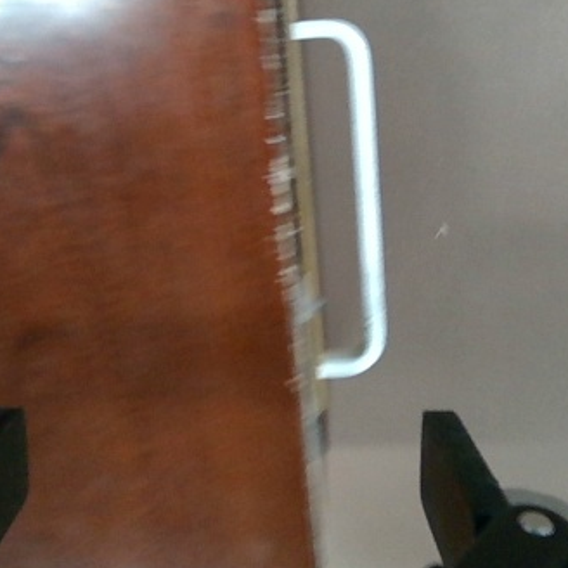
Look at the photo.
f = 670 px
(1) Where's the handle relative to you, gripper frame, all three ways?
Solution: right: 7.7 cm, up: 9.9 cm, forward: 29.0 cm
